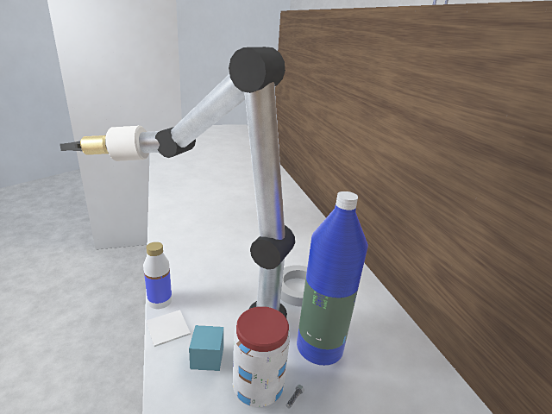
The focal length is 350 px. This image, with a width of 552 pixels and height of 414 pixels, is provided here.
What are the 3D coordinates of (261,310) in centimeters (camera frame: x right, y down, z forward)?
(-2.2, 15.8, 54.1)

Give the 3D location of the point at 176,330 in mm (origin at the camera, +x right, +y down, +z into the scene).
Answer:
(-187, 232, 660)

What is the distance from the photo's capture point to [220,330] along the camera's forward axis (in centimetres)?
60.9

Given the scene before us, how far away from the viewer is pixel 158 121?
1668 millimetres

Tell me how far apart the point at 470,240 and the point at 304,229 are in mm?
429

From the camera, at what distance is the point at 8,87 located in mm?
2269

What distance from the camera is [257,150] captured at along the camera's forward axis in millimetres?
526

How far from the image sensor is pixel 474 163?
756 millimetres

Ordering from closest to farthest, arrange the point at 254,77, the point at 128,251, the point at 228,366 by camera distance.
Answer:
the point at 254,77 < the point at 228,366 < the point at 128,251

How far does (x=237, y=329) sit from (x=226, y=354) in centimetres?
15.2

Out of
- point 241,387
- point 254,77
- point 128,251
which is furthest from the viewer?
point 128,251

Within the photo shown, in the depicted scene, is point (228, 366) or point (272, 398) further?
point (228, 366)

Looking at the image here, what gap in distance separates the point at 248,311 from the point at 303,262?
1.212ft

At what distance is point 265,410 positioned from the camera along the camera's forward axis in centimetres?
54.1

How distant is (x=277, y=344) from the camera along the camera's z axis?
0.490m

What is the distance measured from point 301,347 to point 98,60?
145.5cm

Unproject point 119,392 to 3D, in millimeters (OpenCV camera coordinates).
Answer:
(-526, 621, 1183)

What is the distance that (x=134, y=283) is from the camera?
5.464 feet

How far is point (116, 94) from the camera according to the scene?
1564 mm

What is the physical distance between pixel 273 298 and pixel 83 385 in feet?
3.144

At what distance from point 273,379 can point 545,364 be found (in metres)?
0.510

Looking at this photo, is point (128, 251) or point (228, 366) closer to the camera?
point (228, 366)

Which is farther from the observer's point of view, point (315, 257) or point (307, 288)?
point (307, 288)
